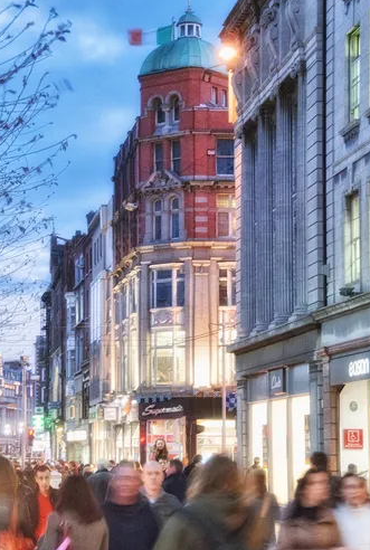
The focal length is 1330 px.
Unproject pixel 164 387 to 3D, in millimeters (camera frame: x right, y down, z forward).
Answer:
(-989, 5519, 65366)

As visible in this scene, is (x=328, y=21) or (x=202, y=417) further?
(x=202, y=417)

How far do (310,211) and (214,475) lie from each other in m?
28.8

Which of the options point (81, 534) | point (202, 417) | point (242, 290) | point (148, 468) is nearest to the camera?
point (81, 534)

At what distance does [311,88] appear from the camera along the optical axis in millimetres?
36376

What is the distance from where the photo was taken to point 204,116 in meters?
67.6

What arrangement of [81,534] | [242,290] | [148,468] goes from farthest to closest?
[242,290], [148,468], [81,534]

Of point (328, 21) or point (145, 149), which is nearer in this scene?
point (328, 21)

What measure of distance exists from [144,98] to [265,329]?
30637 millimetres

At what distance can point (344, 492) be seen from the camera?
11829 millimetres

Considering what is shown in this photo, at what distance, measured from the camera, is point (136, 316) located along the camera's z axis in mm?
68243

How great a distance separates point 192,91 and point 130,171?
6518 mm

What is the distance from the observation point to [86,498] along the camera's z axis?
403 inches

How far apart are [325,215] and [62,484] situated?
84.1 ft

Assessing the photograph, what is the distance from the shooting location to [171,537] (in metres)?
7.56

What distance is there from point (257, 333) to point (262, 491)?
27809mm

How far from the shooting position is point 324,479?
10554mm

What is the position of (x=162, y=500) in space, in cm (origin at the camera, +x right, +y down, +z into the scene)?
(-22, 219, 1291)

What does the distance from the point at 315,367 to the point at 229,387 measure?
1121 inches

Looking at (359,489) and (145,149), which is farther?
(145,149)

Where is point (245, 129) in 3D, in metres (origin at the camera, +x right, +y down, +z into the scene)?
(2.02, -4.87, 44.54)

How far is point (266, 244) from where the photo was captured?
4166 cm

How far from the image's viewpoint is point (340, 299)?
111 feet
